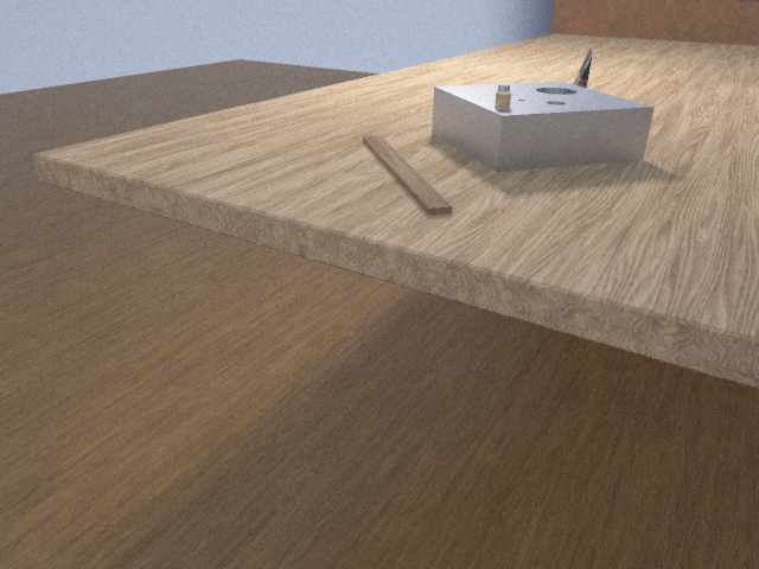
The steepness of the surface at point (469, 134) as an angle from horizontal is 90 deg.
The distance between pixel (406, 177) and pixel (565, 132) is 16.5 cm.
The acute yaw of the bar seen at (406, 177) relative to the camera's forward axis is 14 deg.
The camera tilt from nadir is 63 deg.
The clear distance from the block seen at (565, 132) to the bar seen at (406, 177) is 7.0 cm.
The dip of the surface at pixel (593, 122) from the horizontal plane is 90 deg.
